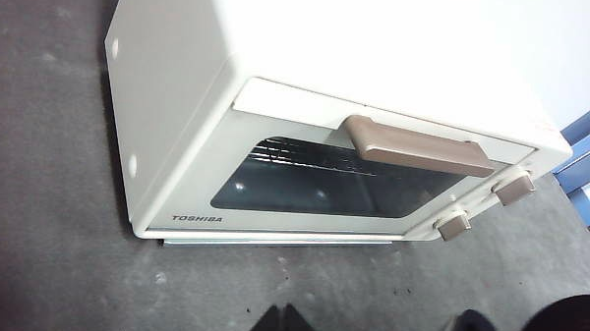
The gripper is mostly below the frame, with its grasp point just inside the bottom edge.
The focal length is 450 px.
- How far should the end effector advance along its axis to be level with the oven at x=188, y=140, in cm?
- 14.9 centimetres
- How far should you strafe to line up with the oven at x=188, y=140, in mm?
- 55 millimetres left
